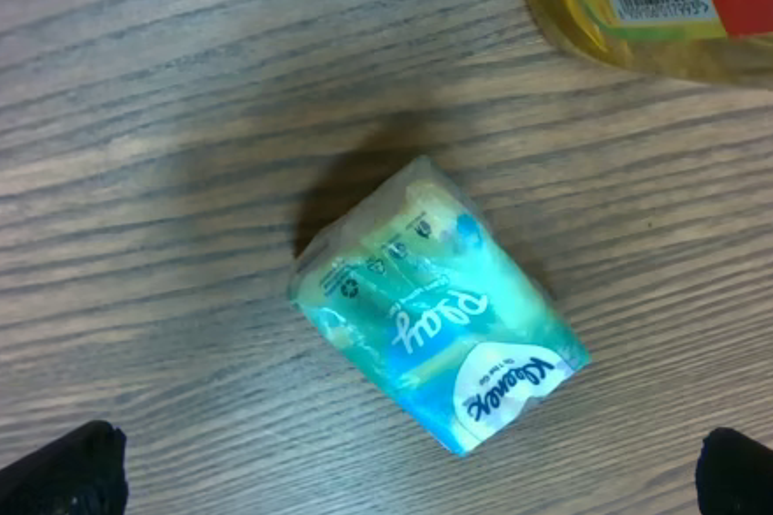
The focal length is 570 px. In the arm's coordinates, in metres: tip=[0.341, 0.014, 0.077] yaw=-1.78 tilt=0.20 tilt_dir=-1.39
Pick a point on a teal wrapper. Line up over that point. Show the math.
Teal wrapper: pixel (413, 292)
Spot straight below the gripper: (386, 313)
Error right in the image ~ 0.007 m
Error up in the image ~ 0.005 m
Image right, in the arm's axes = (cos(yaw), sin(yaw)) = (cos(-1.78), sin(-1.78)) = (-0.208, -0.978)
Image up, in the arm's axes = (-sin(yaw), cos(yaw)) = (0.978, -0.208)
Move = error right * image right + error up * image up = 0.007 * (-0.208, -0.978) + 0.005 * (0.978, -0.208) = (0.003, -0.008) m
Target = tip + move = (0.341, 0.014) + (0.003, -0.008) = (0.344, 0.006) m
Distance to move = sqrt(0.003**2 + (-0.008)**2) = 0.009 m
Already lined up (within 0.02 m)? 0.009 < 0.02, so yes
